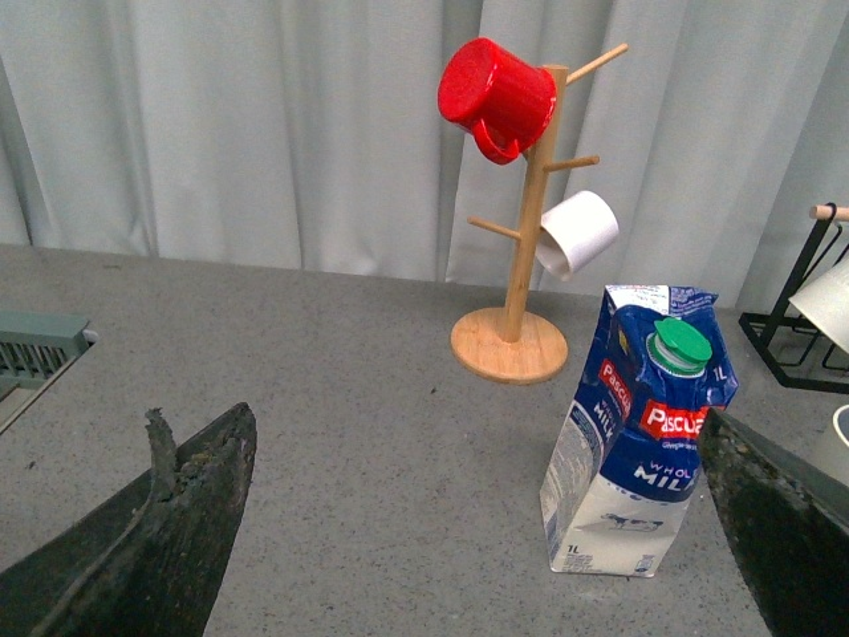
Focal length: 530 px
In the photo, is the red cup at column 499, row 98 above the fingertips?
Yes.
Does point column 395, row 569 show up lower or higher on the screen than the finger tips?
Lower.
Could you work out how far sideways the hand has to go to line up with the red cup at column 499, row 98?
Right: 1.9 inches.
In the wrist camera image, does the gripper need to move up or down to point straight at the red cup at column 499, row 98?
Up.
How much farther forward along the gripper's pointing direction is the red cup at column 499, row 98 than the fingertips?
~13.9 inches.
